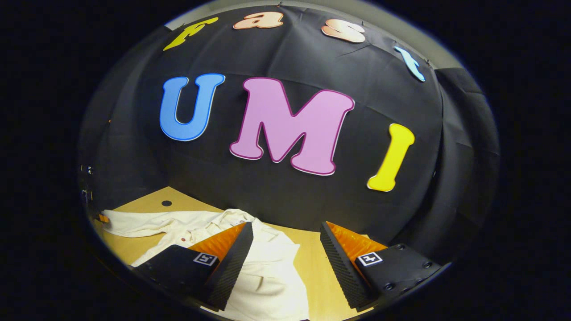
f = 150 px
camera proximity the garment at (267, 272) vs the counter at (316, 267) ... The garment
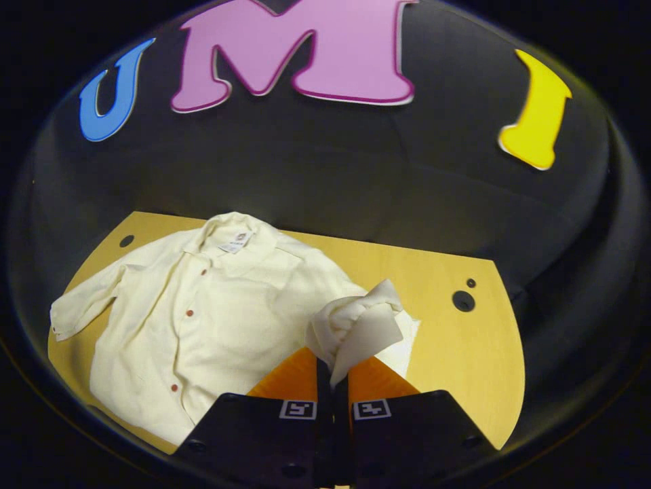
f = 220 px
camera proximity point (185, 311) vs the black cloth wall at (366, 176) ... Point (185, 311)
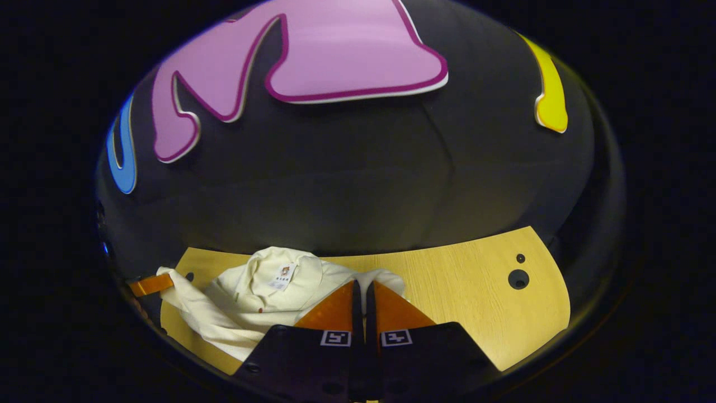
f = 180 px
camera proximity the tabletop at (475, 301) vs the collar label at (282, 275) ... The tabletop
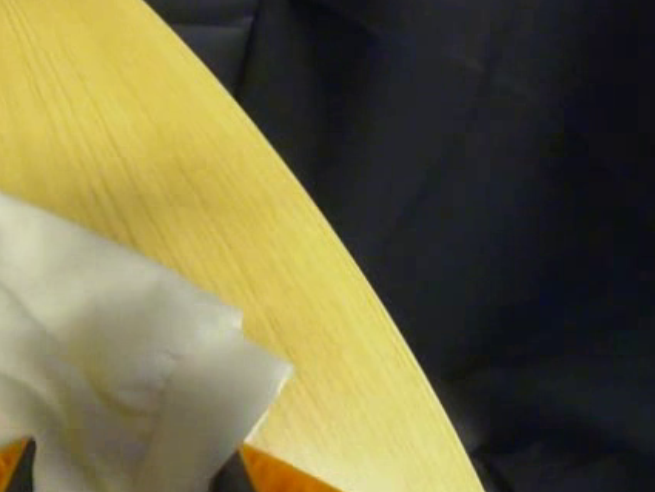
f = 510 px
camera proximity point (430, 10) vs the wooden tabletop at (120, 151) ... The wooden tabletop at (120, 151)
